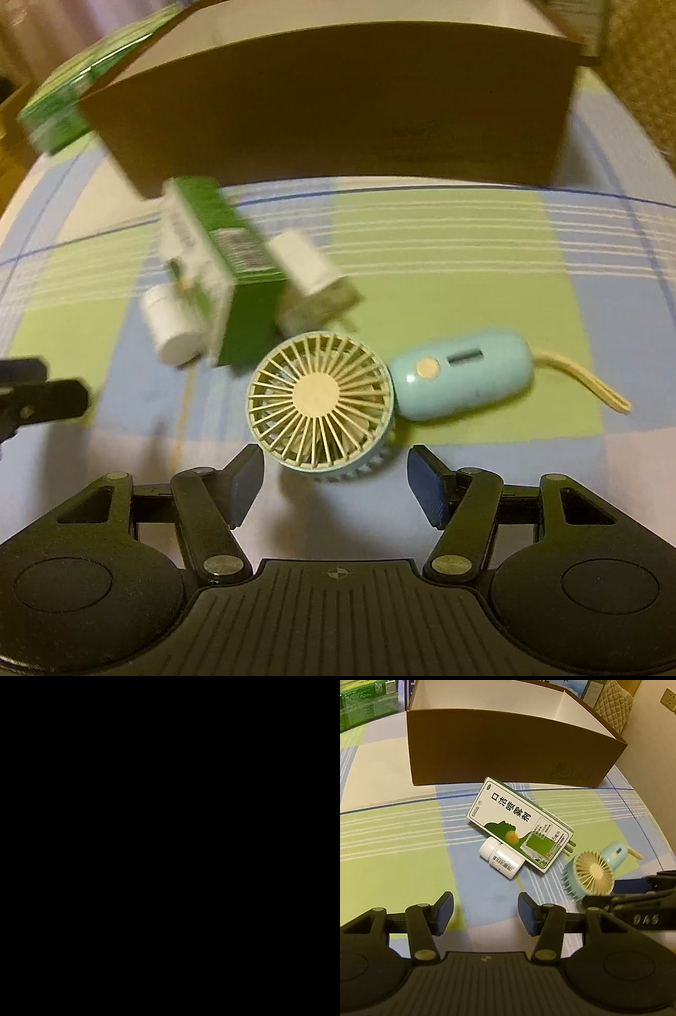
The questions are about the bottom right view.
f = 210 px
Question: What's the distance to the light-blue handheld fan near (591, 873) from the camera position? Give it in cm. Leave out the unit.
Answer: 23

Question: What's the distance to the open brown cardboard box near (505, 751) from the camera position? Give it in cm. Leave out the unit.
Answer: 25

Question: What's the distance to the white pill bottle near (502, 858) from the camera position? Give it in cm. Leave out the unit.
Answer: 22

